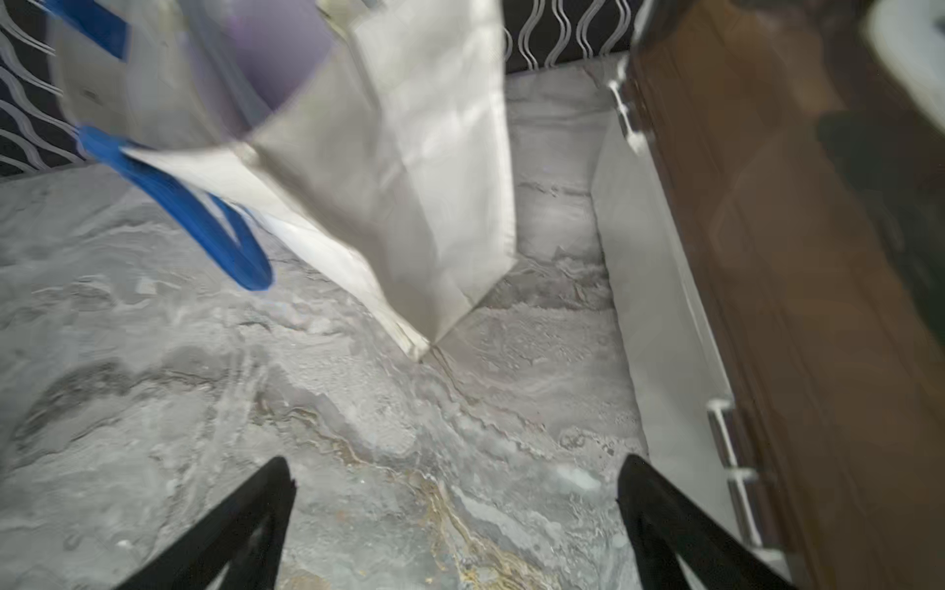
Input: State the lateral offset of the bag at (372, 170) with respect to the gripper tips. Report lengths in millimeters.
Output: 48 millimeters to the left.
Input: If the hand keeps moving straight where it points, how far until the fingertips are level with the bag at (372, 170)? Report lengths in millimeters.
Output: 120 millimeters.
Input: Would you say the end effector should go up or down, in its camera view, to point directly at the bag at (372, 170)?
Output: Up.
